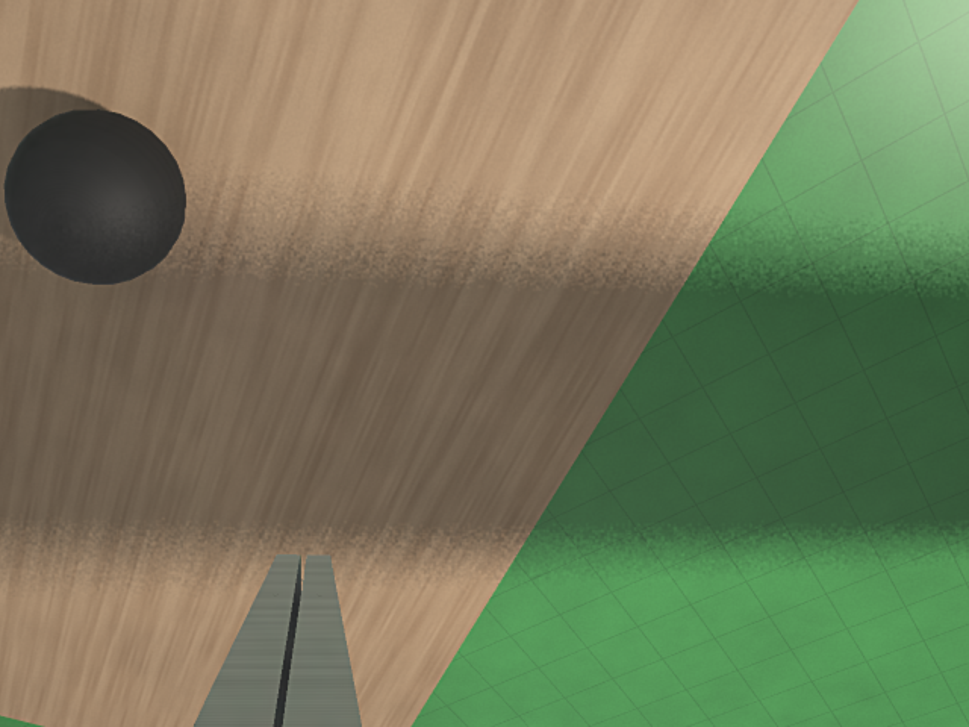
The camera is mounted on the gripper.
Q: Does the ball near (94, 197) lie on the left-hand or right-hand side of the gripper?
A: Left.
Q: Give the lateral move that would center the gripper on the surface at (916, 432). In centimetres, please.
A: Right: 18.2 cm.
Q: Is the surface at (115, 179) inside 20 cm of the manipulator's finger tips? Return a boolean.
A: True
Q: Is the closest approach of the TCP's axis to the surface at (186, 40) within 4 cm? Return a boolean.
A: False
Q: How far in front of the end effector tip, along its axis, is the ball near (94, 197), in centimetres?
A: Approximately 7.8 cm.
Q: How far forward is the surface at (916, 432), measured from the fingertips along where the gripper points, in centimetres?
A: Approximately 11.2 cm.
